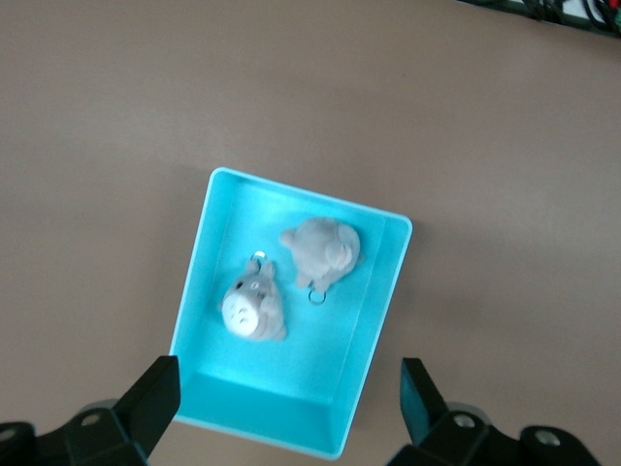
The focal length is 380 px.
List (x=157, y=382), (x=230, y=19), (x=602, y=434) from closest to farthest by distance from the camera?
(x=157, y=382) → (x=230, y=19) → (x=602, y=434)

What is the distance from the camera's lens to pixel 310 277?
0.502m

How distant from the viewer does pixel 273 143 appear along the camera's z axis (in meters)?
0.526

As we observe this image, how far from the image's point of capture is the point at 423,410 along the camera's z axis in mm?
117

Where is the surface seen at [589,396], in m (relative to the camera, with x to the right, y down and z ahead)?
(0.424, 0.245, 0.573)

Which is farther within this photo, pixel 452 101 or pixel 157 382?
pixel 452 101

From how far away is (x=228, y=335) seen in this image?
0.563m

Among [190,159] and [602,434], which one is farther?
[602,434]

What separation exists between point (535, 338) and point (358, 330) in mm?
269

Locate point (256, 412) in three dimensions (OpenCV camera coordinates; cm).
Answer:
(-8.0, 24.4, 52.3)

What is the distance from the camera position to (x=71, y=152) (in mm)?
528

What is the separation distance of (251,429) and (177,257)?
0.847 feet

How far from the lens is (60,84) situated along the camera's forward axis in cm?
51.6

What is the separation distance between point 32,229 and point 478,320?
2.197ft

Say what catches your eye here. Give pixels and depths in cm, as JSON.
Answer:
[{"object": "blue container", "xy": [292, 398], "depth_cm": 57.2}]

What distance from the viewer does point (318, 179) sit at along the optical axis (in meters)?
0.533

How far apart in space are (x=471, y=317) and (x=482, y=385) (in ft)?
0.365

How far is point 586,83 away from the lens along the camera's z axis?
51.3 cm
